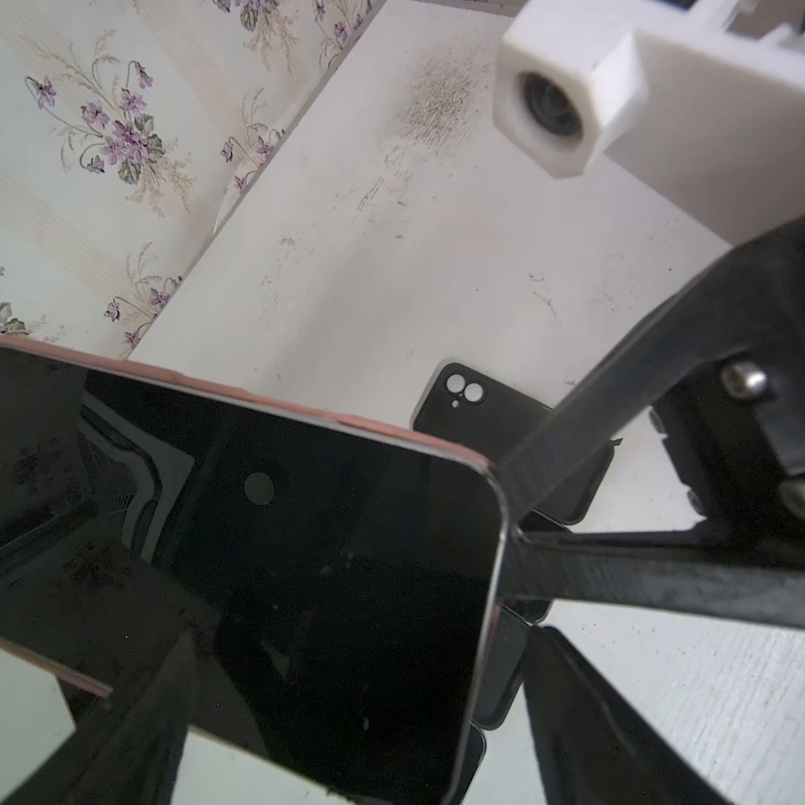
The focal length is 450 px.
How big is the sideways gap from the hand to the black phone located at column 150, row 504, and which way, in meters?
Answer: left 0.052 m
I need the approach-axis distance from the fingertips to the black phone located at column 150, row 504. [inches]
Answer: 1.0 in
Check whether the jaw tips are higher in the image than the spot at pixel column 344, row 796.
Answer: yes
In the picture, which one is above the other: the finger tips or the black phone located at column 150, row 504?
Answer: the black phone located at column 150, row 504
